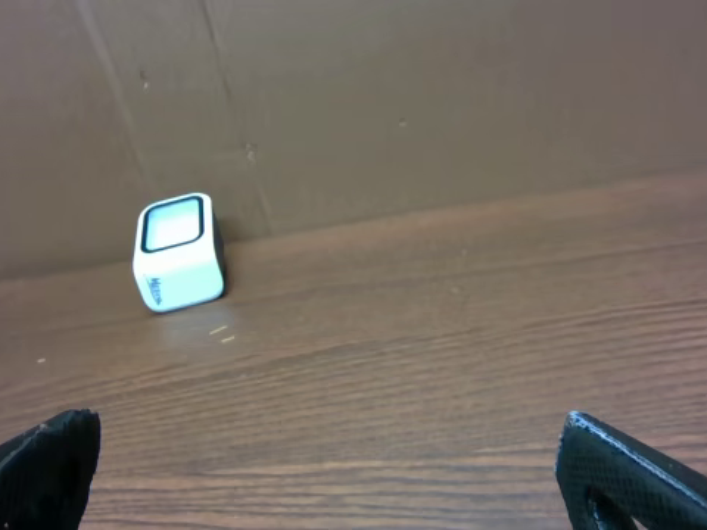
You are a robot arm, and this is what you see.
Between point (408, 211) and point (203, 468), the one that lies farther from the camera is point (408, 211).
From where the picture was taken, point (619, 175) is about 58.3 centimetres away.
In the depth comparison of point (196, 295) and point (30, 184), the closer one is point (196, 295).
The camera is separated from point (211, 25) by 52.3 centimetres.
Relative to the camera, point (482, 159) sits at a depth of 58.3 centimetres.
